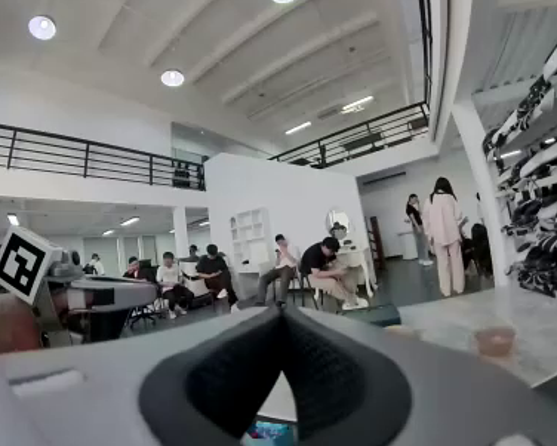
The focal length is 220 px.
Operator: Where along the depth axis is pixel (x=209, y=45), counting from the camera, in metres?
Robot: 5.085 metres
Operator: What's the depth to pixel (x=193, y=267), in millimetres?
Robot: 4865 millimetres
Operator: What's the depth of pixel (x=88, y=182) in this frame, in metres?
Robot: 3.961 metres
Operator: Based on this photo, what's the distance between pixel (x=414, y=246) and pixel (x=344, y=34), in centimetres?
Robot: 634.0 centimetres
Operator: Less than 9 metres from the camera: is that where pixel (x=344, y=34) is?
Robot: yes
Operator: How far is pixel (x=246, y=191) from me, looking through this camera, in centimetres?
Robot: 546.7 centimetres
